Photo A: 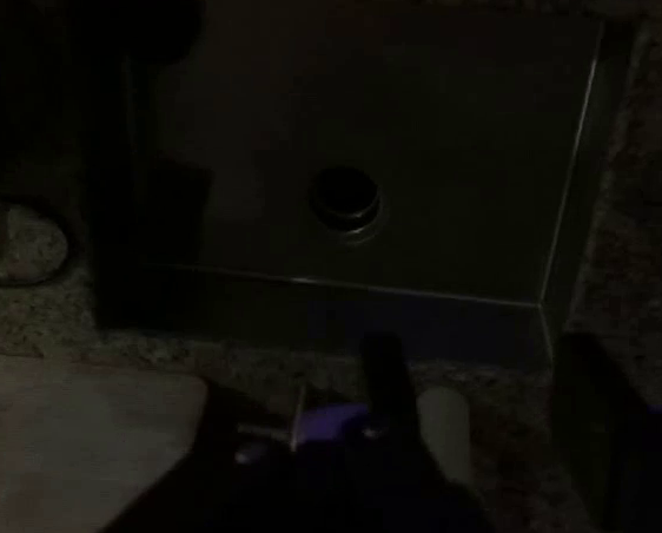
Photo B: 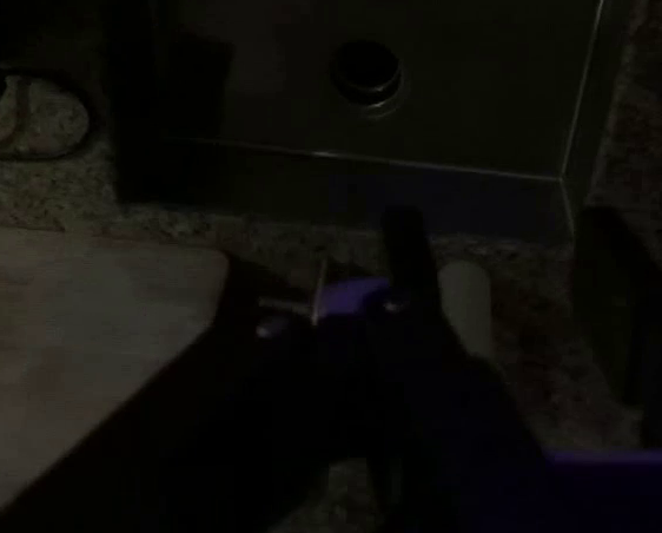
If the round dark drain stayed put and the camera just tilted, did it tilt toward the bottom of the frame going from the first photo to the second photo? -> yes
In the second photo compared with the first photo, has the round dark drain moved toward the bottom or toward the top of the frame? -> toward the top
